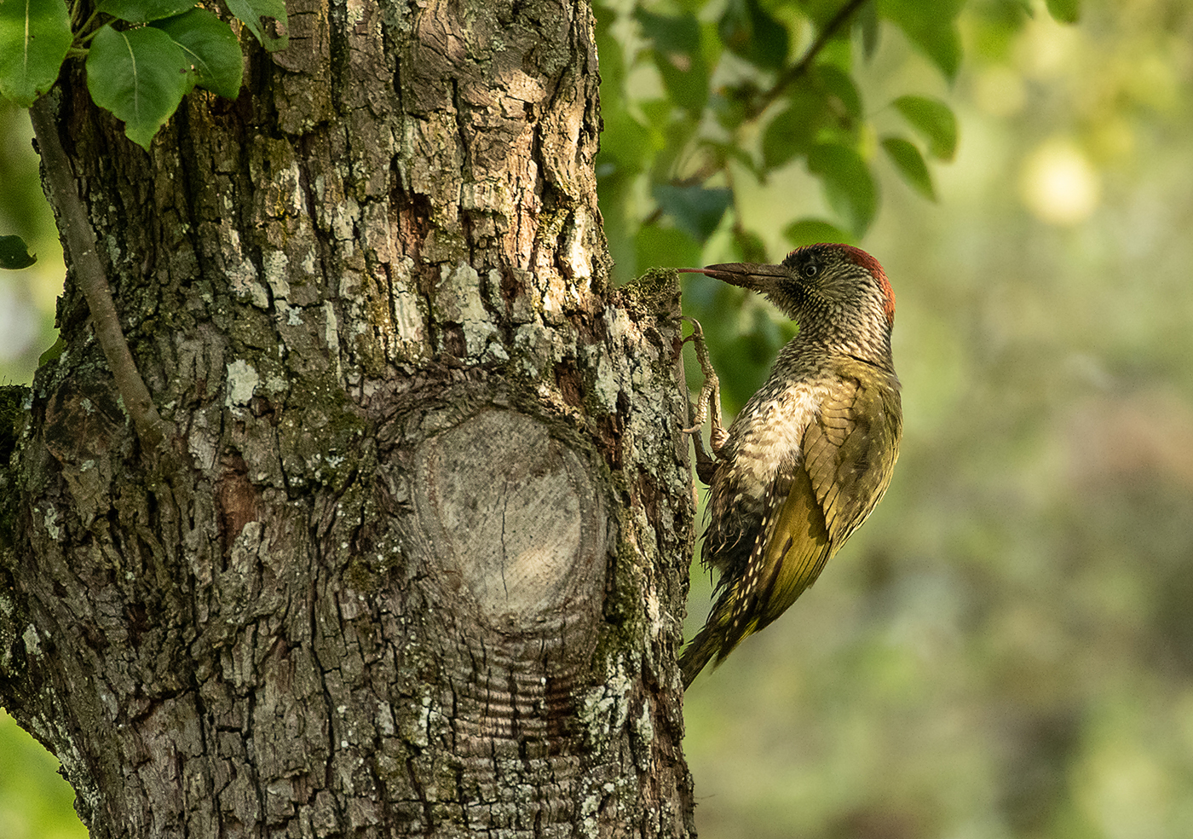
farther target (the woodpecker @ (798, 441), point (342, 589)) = woodpecker @ (798, 441)
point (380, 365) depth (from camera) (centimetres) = 63.6
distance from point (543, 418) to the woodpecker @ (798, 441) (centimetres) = 33.6
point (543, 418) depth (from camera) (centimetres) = 63.6
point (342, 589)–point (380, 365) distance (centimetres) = 8.5
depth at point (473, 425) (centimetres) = 62.8
